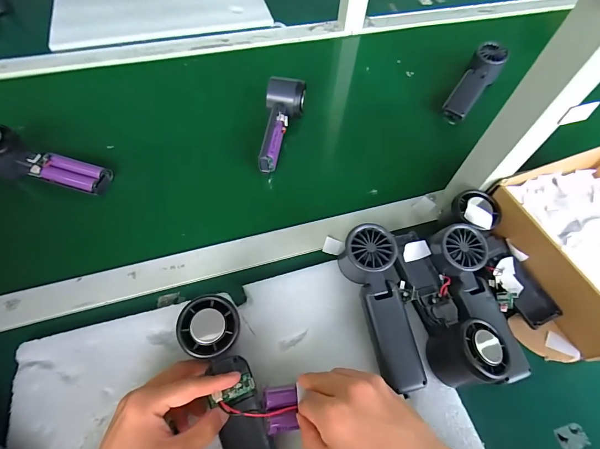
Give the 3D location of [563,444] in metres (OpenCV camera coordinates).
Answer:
(0.253, 0.212, 0.316)

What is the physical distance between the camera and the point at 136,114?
0.62 m

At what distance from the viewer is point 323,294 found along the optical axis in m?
0.37

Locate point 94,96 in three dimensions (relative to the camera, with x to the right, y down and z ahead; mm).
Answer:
(-360, -225, 576)

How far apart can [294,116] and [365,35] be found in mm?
315

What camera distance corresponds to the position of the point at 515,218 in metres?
0.38

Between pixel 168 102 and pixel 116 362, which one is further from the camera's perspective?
pixel 168 102

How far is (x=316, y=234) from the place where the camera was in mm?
423

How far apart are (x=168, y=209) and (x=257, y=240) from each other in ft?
1.35

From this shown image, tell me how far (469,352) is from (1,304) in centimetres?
47.6

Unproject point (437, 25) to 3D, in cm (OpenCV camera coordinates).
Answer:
(27.1, -39.1, 64.6)

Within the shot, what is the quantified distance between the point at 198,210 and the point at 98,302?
0.43 m

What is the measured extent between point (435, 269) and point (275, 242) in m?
0.19

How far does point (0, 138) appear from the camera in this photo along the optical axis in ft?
1.36

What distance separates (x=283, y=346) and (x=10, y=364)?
26.0cm

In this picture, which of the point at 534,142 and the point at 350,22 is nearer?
the point at 534,142

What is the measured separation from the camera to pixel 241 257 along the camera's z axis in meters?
0.40

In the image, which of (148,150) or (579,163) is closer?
(579,163)

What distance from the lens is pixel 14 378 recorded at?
1.017ft

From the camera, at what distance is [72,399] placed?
306 mm

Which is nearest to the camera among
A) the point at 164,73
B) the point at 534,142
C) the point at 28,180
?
the point at 534,142

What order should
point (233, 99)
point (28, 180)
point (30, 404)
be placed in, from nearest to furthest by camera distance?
point (30, 404), point (28, 180), point (233, 99)

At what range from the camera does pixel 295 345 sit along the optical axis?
0.34 metres
